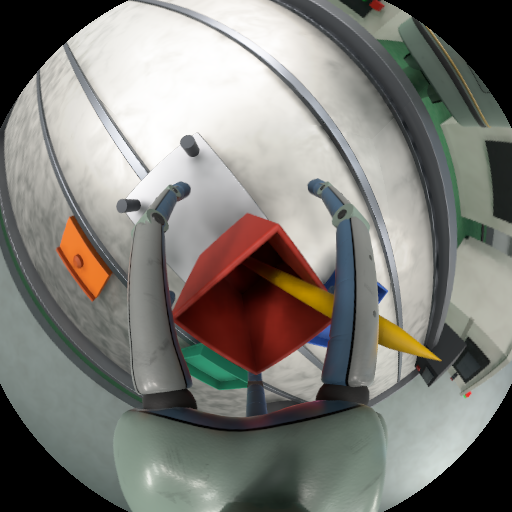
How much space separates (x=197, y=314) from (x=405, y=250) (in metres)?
0.372

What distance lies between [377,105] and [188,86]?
0.295 metres

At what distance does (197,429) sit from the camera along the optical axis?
19mm

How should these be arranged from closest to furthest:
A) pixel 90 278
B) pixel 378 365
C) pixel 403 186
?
pixel 403 186, pixel 90 278, pixel 378 365

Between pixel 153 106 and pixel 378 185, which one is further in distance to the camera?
pixel 378 185

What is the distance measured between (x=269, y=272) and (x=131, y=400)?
480.8cm

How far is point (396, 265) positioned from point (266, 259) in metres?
0.281

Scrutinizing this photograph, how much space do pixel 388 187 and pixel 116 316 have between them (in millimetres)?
590

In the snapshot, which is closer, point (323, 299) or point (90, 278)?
point (323, 299)

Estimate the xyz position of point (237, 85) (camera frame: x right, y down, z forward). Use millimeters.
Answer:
(-25, -230, 150)

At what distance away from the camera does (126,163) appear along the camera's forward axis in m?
0.179

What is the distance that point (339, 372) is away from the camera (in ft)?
0.104

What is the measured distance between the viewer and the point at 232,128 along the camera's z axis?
17.7 centimetres

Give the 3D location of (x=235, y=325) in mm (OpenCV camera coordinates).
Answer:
(-16, 53, 123)

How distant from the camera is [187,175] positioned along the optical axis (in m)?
0.181

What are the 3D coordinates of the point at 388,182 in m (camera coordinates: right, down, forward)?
(0.217, -0.120, 0.206)

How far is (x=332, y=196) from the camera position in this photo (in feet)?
0.288

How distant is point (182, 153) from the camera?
0.171 meters

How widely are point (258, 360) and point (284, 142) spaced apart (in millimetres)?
235

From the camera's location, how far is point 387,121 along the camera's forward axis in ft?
0.539

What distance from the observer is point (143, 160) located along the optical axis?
7.13 inches

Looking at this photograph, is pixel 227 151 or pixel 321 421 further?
pixel 227 151

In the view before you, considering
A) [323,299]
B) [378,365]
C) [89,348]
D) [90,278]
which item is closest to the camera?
[323,299]
